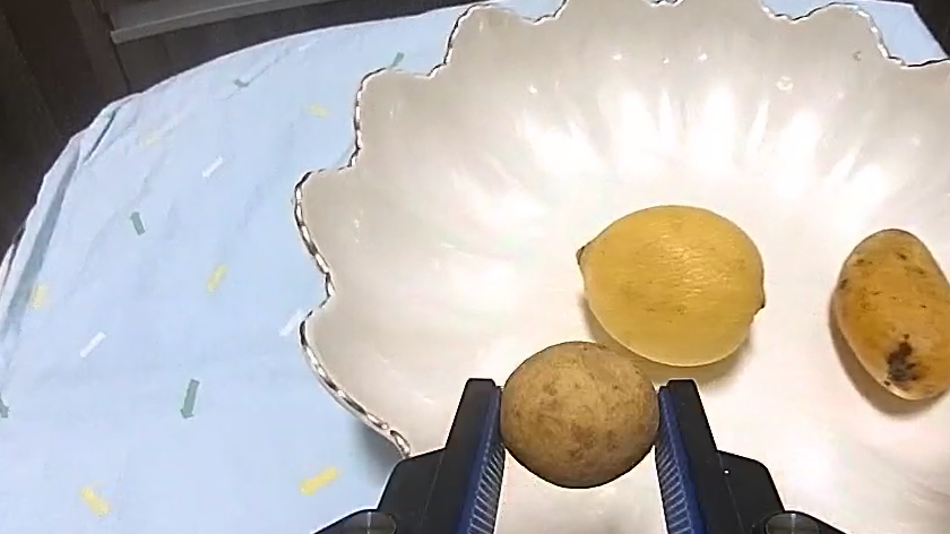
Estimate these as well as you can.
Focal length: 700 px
The yellow fruit seen at <672, 278> or the tan fruit seen at <577, 412>: which is wider in real life? -> yellow fruit
The pale blue cloth seen at <144, 406> is where the yellow fruit seen at <672, 278> has to end up. Which way does it move, left or right? -> left
The pale blue cloth seen at <144, 406> is staying where it is; to get the tan fruit seen at <577, 412> there, must it go farther from the camera or closer to it? -> farther
To move the tan fruit seen at <577, 412> onto the spot where the yellow fruit seen at <672, 278> is, which way and how far in camera left/right, up/down and forward/back? Report lengths in centimetres. Count left and down and forward as positive. -> [-2.9, -1.2, +10.9]
Vertical direction only, in the image: which way is the pale blue cloth seen at <144, 406> from the yellow fruit seen at <672, 278>, up or down? -> down
